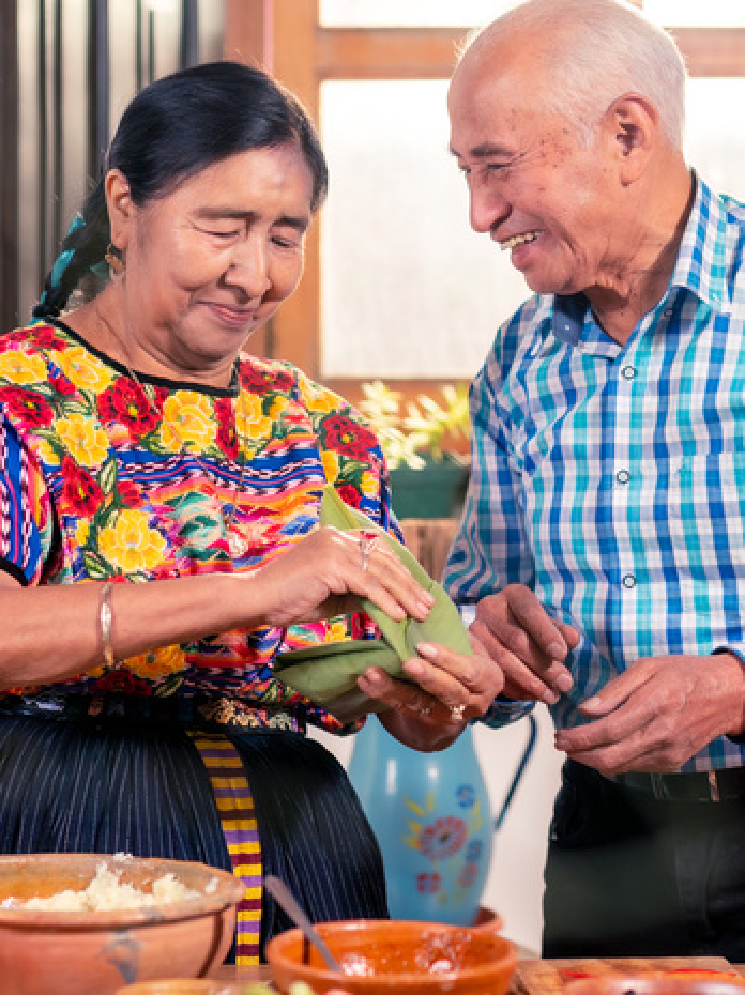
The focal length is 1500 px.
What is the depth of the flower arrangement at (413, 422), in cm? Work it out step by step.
Endpoints: (356, 405), (468, 405)
Actual size ≈ 25.2 cm
Size in the image = 468 − 356 = 112 px
Distance from the camera = focal length × actual size ÷ size in the image = 1500 × 25.2 ÷ 112 = 337.5 cm
